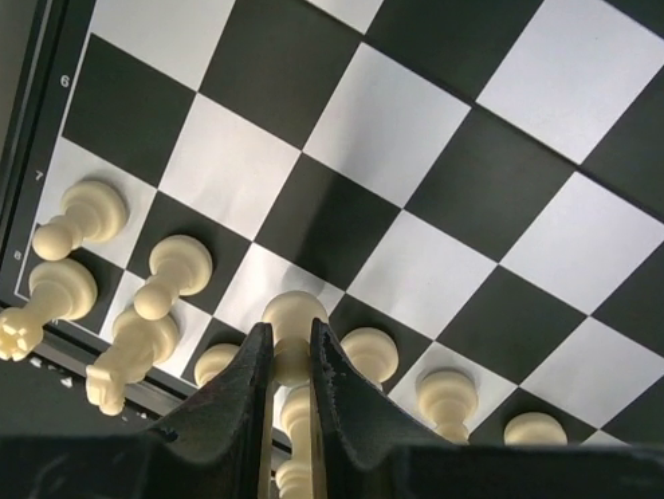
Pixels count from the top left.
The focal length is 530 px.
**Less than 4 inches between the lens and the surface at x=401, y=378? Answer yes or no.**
no

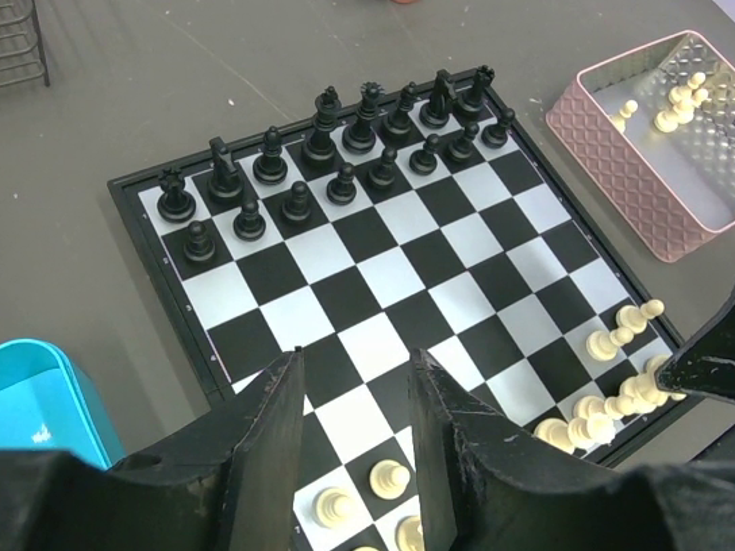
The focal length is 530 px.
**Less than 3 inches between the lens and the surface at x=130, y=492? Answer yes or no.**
yes

